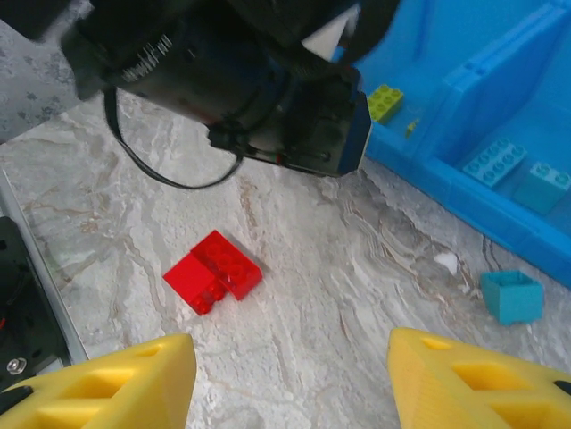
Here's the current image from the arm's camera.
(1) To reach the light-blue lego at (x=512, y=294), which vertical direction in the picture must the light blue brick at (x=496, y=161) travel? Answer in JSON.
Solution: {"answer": "down"}
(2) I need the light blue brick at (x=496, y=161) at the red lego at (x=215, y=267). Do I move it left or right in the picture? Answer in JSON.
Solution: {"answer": "left"}
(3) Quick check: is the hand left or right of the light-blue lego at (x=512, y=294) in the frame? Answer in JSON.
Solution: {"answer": "left"}
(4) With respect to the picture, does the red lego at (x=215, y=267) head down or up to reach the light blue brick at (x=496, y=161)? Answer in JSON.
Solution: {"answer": "up"}
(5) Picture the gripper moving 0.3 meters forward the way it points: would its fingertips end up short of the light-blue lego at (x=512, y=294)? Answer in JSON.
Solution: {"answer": false}
